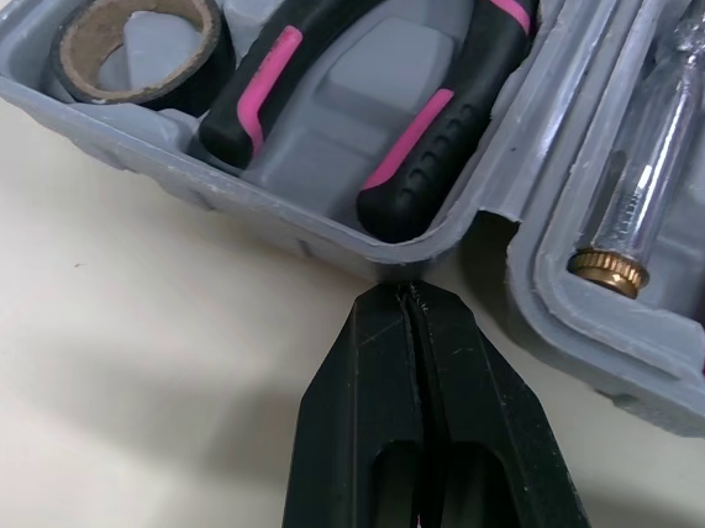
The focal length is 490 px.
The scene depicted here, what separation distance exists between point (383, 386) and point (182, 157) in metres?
0.064

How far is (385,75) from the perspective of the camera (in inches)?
4.20

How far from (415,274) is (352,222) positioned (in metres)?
0.017

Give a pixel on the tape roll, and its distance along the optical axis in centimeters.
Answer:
(84, 38), 11.6 centimeters

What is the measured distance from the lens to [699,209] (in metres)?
0.090

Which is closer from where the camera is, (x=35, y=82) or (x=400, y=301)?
(x=400, y=301)

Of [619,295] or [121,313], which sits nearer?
[619,295]

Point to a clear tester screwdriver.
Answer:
(653, 149)

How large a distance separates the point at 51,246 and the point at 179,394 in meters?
0.046

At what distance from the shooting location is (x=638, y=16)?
0.101 m

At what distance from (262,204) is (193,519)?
58 millimetres

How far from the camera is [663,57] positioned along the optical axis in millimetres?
101

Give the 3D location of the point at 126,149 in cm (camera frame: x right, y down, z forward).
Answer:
(-4.6, -2.4, 9.9)

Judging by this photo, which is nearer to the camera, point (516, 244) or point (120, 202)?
point (516, 244)

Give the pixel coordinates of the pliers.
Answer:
(456,100)

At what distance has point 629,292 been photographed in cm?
8.3

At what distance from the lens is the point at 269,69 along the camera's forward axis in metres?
0.104

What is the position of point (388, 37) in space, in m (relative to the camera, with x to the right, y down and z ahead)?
(0.008, -0.052, 0.111)

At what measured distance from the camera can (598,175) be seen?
8.8 cm

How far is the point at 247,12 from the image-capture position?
0.378ft
